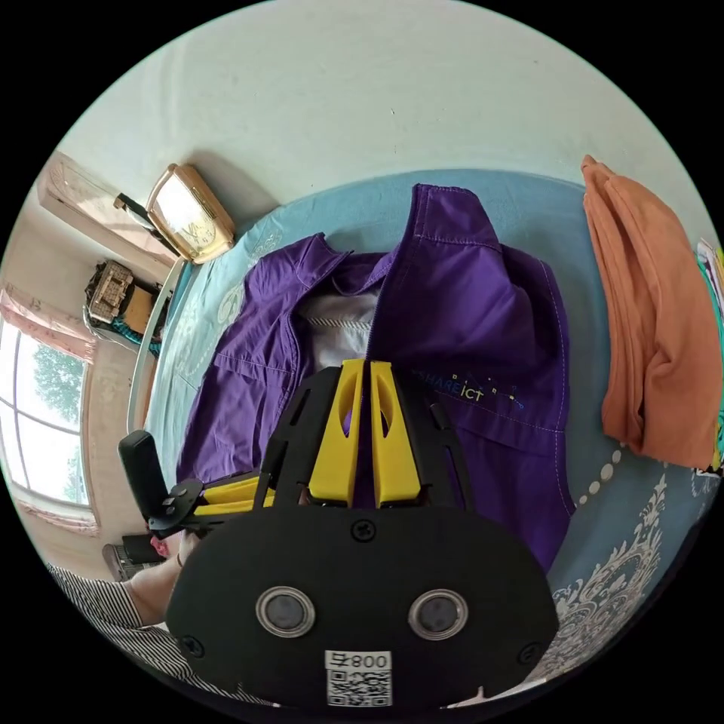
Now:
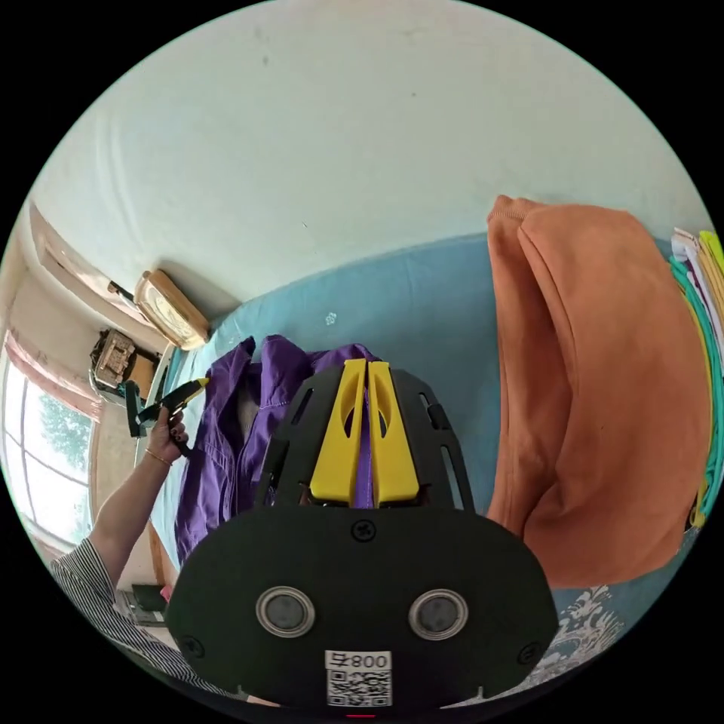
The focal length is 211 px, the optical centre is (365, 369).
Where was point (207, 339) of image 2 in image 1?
[232, 244]
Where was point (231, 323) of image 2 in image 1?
[269, 224]
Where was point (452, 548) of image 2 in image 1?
on the gripper
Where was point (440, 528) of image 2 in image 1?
on the gripper
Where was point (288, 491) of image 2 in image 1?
on the gripper
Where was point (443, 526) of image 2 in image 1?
on the gripper
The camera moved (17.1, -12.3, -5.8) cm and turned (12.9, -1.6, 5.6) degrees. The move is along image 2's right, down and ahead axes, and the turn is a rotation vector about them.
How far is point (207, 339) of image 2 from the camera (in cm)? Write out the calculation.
Same point in image 1: (232, 244)
Lens distortion: too large to triangulate
Depth by eye ≈ 76.2 cm
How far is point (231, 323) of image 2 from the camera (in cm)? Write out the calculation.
Same point in image 1: (269, 224)
Lens distortion: too large to triangulate
Depth by eye ≈ 69.3 cm
